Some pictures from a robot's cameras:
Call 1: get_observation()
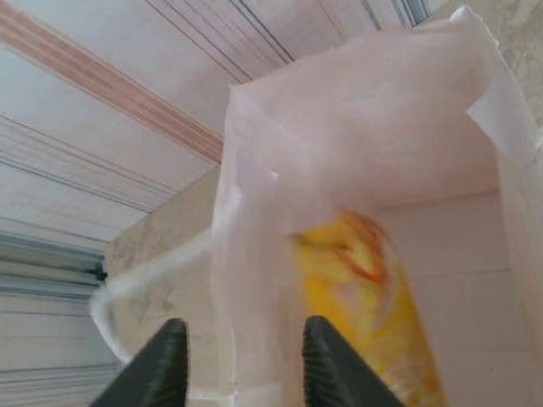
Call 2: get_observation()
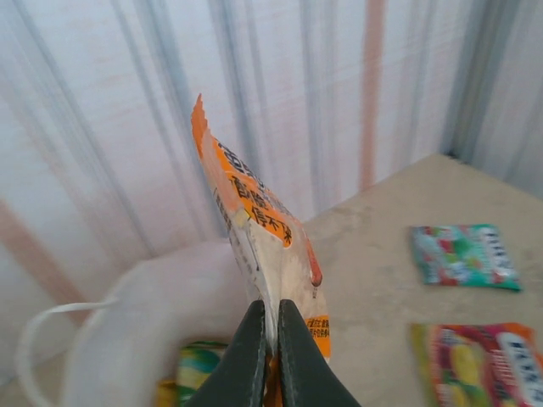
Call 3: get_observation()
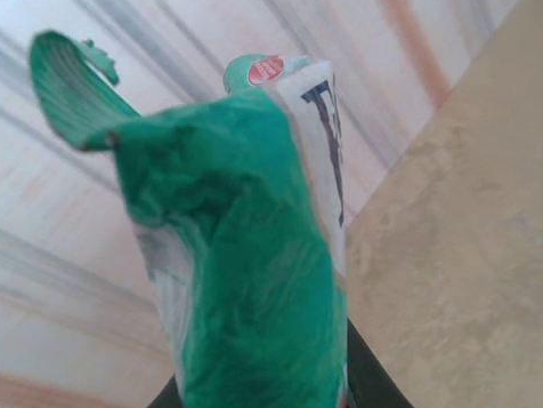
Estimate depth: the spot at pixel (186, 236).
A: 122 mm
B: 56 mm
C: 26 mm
B
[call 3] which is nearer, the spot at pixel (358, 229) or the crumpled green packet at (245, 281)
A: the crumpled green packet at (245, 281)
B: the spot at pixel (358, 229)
A
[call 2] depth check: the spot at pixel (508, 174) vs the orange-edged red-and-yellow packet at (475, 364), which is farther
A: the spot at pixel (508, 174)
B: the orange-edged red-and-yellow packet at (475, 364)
A
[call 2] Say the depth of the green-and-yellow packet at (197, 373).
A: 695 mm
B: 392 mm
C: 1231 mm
B
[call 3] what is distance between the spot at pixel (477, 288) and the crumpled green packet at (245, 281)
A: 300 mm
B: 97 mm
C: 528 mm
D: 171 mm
C
